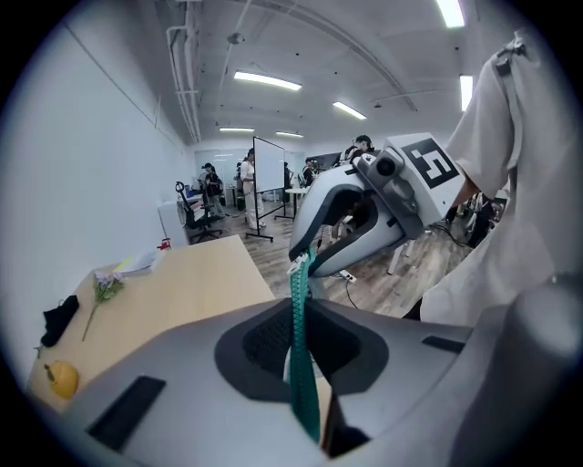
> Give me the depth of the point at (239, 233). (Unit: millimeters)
2734 millimeters.
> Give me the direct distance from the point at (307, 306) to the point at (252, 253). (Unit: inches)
81.4 inches.
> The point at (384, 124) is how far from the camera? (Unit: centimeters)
309.2 centimeters.
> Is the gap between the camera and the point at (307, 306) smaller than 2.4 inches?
No.
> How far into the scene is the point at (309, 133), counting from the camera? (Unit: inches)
200.9 inches.
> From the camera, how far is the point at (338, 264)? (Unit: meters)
0.105 meters.
